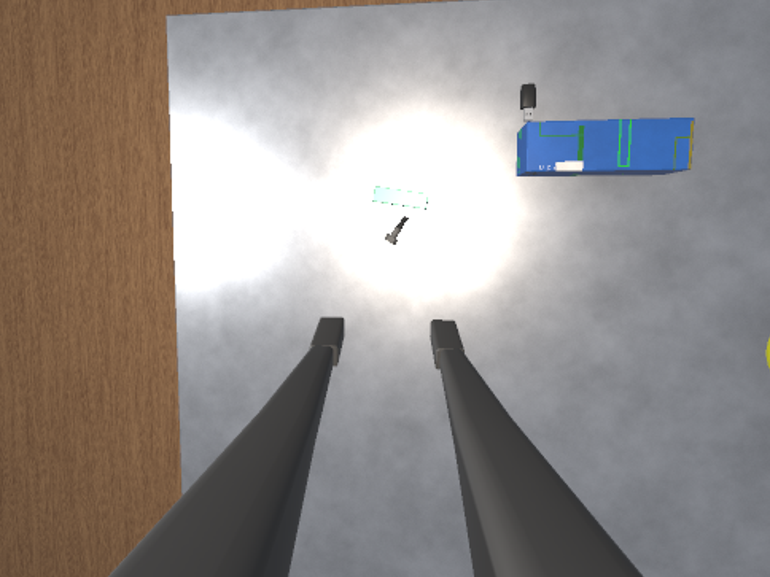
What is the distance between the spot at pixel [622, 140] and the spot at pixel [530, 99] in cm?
~9.4 cm
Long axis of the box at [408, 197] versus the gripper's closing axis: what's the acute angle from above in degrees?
~7°
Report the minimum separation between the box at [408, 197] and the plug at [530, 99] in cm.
~11.7 cm
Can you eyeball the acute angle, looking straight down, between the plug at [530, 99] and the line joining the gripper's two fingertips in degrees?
~88°
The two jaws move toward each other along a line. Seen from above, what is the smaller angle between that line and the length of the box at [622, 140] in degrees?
~1°
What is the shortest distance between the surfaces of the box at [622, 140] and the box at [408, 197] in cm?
~9.0 cm
